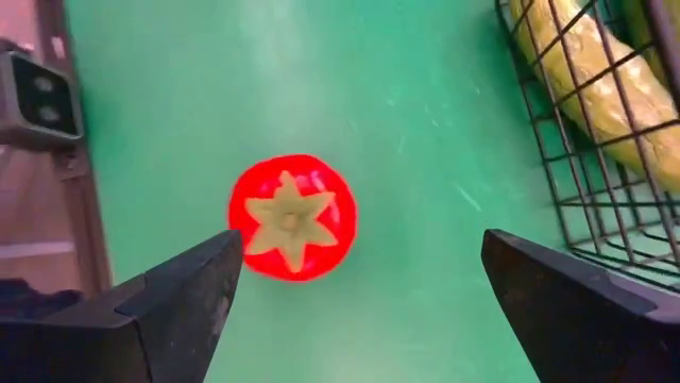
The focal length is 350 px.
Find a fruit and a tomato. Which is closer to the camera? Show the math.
Fruit: at (652, 107), depth ~ 19.4 cm
Tomato: at (291, 213), depth ~ 16.8 cm
Depths: 16.8 < 19.4
Closer: tomato
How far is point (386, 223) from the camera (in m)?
0.231
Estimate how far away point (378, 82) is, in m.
0.240
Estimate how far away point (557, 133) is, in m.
0.237
